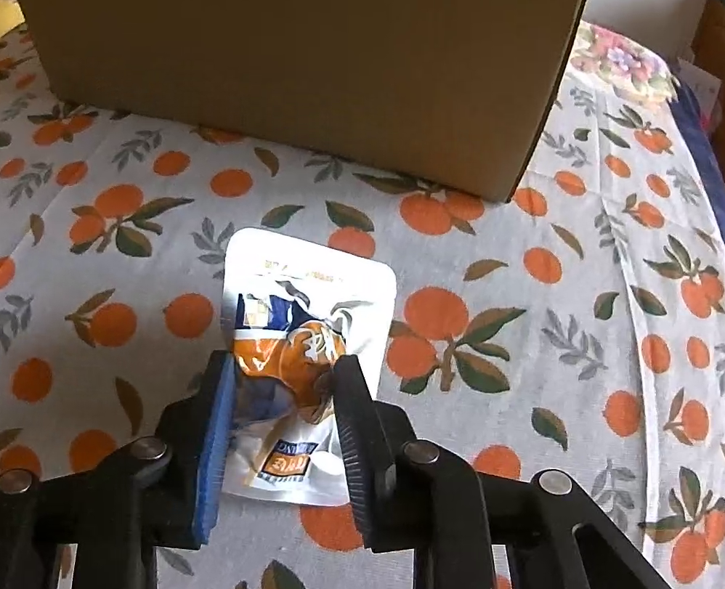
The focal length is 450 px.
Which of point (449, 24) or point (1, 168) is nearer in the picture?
point (449, 24)

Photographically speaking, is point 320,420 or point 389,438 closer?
point 389,438

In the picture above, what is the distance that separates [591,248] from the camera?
212mm

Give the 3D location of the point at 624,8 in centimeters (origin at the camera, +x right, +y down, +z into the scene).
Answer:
(122.6, -117.2, 141.3)

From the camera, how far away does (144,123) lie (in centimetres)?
23.2

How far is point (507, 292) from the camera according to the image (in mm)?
193

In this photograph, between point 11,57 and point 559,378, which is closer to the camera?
point 559,378

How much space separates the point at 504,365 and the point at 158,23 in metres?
0.224

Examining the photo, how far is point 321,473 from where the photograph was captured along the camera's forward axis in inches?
4.81

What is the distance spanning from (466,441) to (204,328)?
4.34 inches

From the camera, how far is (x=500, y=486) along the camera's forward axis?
7.9 cm

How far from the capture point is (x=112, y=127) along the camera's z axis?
22.8 cm

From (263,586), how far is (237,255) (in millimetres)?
109

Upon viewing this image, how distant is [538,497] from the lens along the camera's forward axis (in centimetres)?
7.1

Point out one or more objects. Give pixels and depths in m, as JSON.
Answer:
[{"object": "cloth", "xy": [513, 351], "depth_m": 0.179}]

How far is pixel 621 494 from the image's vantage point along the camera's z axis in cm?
14.8

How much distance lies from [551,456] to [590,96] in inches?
10.87

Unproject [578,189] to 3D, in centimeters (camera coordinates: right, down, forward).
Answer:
(12.9, -5.7, 23.5)
